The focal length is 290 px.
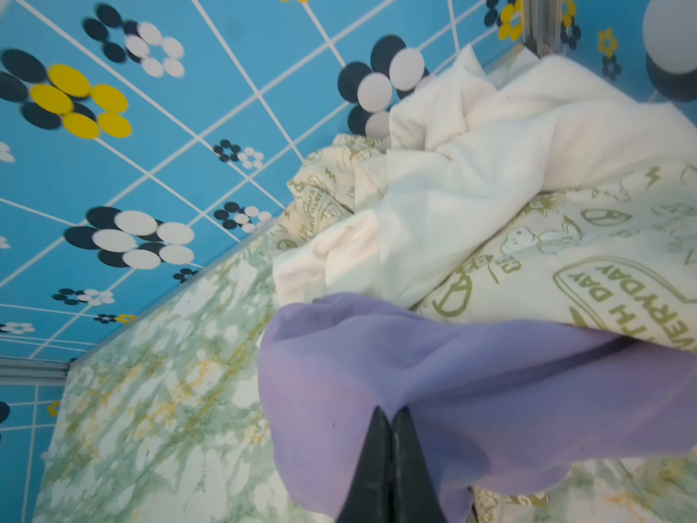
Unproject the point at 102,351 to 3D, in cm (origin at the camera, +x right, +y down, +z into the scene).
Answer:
(-51.3, 17.8, 69.1)

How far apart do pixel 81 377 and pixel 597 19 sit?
1.071 m

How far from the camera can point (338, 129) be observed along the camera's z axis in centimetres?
48.0

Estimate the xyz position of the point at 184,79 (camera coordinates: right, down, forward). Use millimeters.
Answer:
(-202, -215, 388)

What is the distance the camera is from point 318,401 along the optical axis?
126mm

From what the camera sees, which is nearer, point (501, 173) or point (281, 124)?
point (501, 173)

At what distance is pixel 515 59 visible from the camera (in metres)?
0.395

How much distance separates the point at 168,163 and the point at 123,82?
10.9cm

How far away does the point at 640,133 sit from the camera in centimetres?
21.3

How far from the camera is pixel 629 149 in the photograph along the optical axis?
0.707 feet

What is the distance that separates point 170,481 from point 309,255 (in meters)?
0.397

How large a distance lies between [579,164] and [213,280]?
57.8 cm

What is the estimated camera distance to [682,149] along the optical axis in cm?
19.9

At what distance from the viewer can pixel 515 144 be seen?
24.4 centimetres

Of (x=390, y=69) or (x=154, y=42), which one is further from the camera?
(x=390, y=69)

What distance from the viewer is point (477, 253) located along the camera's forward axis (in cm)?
21.3

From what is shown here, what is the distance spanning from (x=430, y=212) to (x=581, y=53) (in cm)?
36.1

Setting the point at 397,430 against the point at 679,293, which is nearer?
the point at 397,430

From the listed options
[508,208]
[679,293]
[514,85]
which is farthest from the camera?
[514,85]

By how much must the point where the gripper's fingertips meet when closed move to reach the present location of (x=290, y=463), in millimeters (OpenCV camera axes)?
(-34, 31, 33)

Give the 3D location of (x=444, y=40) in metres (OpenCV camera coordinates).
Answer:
(0.142, -0.305, 0.405)

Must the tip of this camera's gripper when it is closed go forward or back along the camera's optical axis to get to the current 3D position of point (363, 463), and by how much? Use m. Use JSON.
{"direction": "back", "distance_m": 0.025}

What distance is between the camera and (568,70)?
26.2 centimetres

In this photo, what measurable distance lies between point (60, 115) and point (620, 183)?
59.6cm

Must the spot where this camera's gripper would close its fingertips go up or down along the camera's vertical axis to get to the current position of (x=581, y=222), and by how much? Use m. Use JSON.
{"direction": "up", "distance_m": 0.073}

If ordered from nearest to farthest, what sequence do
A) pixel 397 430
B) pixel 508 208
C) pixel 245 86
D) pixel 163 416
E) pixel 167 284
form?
pixel 397 430 → pixel 508 208 → pixel 245 86 → pixel 163 416 → pixel 167 284

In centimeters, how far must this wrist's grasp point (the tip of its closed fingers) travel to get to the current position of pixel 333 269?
18.7
